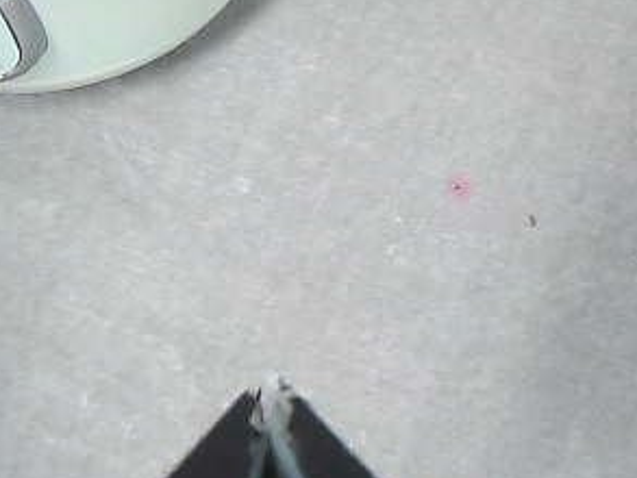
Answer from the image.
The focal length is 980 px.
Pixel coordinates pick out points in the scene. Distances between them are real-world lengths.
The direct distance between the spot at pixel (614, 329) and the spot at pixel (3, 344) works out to 26.7 cm.
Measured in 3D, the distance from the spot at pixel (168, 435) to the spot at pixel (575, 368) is 17.9 cm.
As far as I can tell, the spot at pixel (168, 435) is 41.0 cm from the camera.
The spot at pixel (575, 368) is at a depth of 43.6 cm.
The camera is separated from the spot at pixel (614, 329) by 44.3 cm.
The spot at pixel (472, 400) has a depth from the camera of 42.7 cm.
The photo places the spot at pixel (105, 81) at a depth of 45.5 cm.
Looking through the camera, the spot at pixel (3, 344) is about 41.4 cm away.
